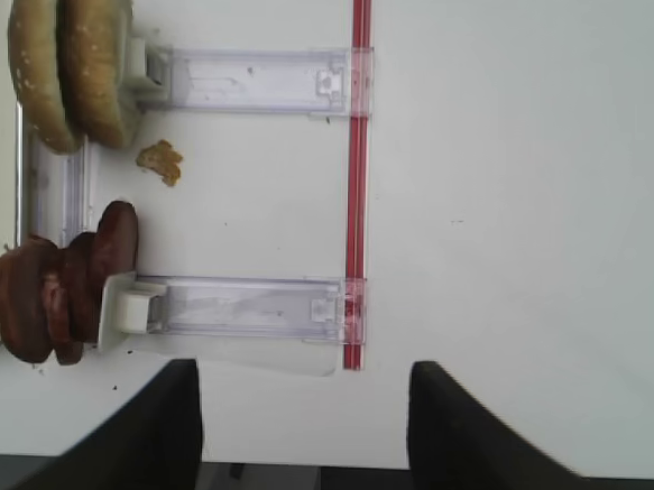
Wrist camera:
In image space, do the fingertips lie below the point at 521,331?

Yes

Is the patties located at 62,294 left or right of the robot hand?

Left

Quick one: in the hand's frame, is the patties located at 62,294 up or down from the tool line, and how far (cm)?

Down by 4.1 cm

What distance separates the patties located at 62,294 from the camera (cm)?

26.4 cm

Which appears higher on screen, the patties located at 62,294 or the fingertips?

The patties located at 62,294

